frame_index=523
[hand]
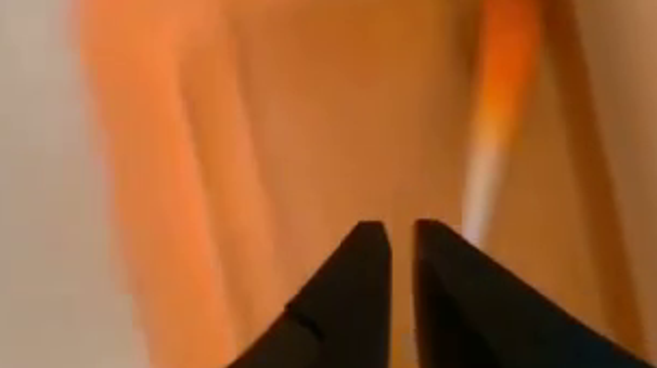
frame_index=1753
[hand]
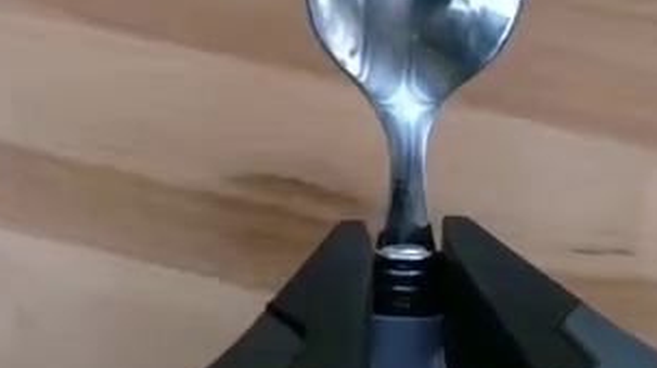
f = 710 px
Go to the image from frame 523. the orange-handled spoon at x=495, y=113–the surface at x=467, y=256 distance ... 12 centimeters
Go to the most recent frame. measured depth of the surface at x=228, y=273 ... 15 centimeters
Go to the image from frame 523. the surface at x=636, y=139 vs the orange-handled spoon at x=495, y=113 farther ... The orange-handled spoon at x=495, y=113
